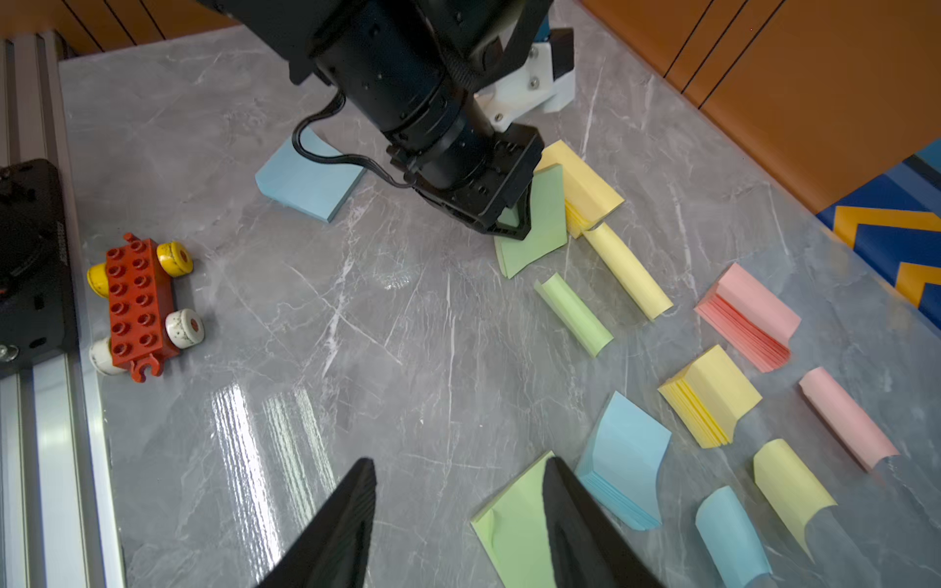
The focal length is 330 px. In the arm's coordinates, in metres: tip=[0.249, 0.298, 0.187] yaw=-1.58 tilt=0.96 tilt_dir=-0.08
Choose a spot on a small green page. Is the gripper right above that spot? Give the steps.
Small green page: pixel (563, 301)
Spot straight below the gripper: (439, 475)
Offset right in the picture: about 0.107 m
Offset up in the picture: about 0.131 m
Picture right, in the arm's axes = (cos(yaw), sin(yaw)) = (cos(-1.58), sin(-1.58)) = (-0.009, -1.000)
Picture up, in the arm's axes = (-sin(yaw), cos(yaw)) = (1.000, -0.009)
Move = offset right * picture right + offset up * picture up = 0.107 * (-0.009, -1.000) + 0.131 * (1.000, -0.009) = (0.130, -0.108) m
Target = tip + move = (0.249, 0.298) + (0.130, -0.108) = (0.379, 0.190) m
Distance to move = sqrt(0.130^2 + (-0.108)^2) = 0.169 m
Lined up (within 0.02 m)? 0.169 >= 0.02, so no
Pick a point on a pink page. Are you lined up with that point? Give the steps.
Pink page: pixel (848, 419)
Spot straight below the gripper: (439, 475)
Offset right in the picture: about 0.352 m
Offset up in the picture: about 0.043 m
Picture right, in the arm's axes = (cos(yaw), sin(yaw)) = (cos(-1.58), sin(-1.58)) = (-0.009, -1.000)
Picture up, in the arm's axes = (-sin(yaw), cos(yaw)) = (1.000, -0.009)
Move = offset right * picture right + offset up * picture up = 0.352 * (-0.009, -1.000) + 0.043 * (1.000, -0.009) = (0.040, -0.352) m
Target = tip + move = (0.249, 0.298) + (0.040, -0.352) = (0.289, -0.054) m
Distance to move = sqrt(0.040^2 + (-0.352)^2) = 0.354 m
Lined up (within 0.02 m)? 0.354 >= 0.02, so no
